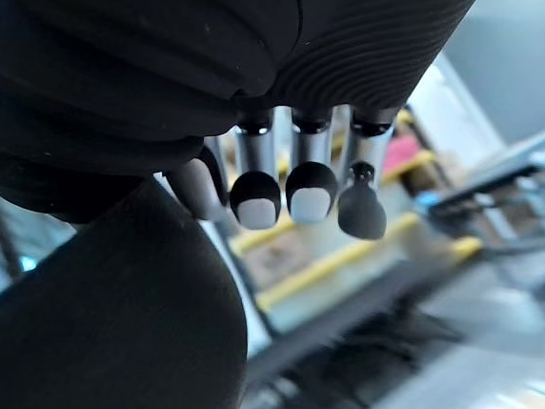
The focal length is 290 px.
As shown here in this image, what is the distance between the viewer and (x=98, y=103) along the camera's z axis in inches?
1.86

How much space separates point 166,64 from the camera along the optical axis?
0.049 m

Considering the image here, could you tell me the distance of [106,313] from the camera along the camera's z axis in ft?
0.263

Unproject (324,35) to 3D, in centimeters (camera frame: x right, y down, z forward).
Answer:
(1.2, -3.7, 6.7)

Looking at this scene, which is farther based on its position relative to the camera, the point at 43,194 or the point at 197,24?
the point at 43,194

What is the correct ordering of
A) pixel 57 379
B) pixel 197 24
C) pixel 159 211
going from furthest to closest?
pixel 159 211, pixel 57 379, pixel 197 24

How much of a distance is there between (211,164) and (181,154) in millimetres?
38

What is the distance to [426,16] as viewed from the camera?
6.4 cm

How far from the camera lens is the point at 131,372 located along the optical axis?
0.261 ft

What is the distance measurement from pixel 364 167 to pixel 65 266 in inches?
4.45

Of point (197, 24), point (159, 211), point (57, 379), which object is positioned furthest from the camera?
point (159, 211)

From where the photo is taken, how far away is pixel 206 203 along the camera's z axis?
0.119 meters

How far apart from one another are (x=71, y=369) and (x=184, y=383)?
0.034 metres

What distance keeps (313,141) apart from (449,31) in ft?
0.203

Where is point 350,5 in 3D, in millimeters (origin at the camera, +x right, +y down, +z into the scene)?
(15, -38, 58)

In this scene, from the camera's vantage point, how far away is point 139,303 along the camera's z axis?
0.087m

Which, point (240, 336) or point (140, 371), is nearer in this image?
point (140, 371)

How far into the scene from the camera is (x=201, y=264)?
0.356 ft

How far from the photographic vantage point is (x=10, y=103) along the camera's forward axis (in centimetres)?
4.6

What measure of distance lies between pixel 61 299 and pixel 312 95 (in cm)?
9.4

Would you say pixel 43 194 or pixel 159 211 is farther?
pixel 159 211

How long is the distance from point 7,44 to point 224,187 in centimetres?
9.1

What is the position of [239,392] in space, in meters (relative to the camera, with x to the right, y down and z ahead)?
(-0.013, 0.075, 0.112)
